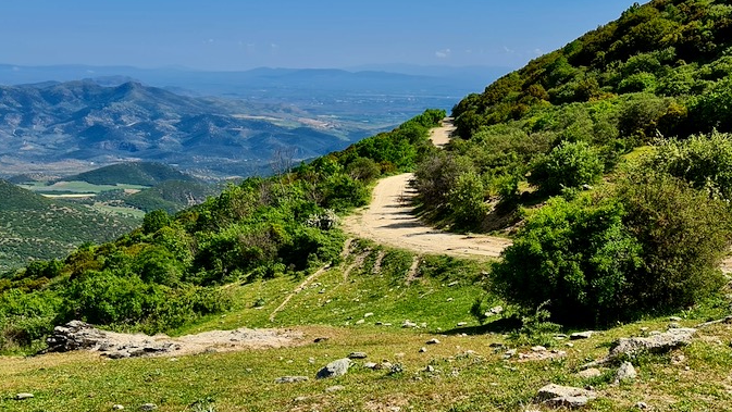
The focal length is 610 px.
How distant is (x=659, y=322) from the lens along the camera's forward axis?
63.9 feet

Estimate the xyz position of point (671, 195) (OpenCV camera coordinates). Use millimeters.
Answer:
(11207, -404, 21517)

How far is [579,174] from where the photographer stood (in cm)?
4212

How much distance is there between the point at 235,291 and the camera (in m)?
42.8

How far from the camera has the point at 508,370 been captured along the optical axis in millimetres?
16034

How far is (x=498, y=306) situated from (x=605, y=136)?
31.8 meters

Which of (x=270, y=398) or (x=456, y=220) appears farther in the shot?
(x=456, y=220)

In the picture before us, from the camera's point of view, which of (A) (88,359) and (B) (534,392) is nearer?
(B) (534,392)

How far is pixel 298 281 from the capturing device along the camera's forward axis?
42255 mm

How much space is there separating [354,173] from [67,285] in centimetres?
3254

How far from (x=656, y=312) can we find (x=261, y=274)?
30.6 metres

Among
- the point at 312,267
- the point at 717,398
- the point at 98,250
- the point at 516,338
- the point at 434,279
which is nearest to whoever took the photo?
the point at 717,398

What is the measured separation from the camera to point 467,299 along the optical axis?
30.7 metres

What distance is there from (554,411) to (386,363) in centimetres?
731

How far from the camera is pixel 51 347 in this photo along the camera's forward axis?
29554 mm

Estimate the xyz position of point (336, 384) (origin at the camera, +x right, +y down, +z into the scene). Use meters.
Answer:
(-0.76, 4.82, 16.69)

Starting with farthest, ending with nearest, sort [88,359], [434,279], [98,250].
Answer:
1. [98,250]
2. [434,279]
3. [88,359]

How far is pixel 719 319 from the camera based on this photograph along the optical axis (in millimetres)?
18725

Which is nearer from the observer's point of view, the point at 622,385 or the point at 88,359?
the point at 622,385

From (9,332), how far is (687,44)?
7902 centimetres

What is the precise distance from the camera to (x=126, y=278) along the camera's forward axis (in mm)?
41114

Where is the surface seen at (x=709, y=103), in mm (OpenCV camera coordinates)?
(27814, -8268, 47075)

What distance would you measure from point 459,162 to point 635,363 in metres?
38.3
